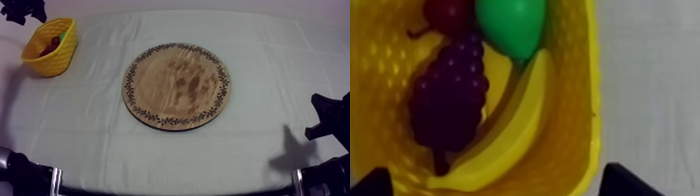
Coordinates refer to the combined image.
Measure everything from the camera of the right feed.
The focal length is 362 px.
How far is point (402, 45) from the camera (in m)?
0.331
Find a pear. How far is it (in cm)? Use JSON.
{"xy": [512, 12], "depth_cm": 29.7}
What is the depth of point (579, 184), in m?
0.242
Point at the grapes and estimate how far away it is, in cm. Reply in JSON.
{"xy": [449, 100], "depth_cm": 31.6}
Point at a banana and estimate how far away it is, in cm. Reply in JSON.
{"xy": [507, 128], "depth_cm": 31.1}
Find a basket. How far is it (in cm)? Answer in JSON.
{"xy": [584, 123], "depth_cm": 25.8}
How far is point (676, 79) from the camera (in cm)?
34.3
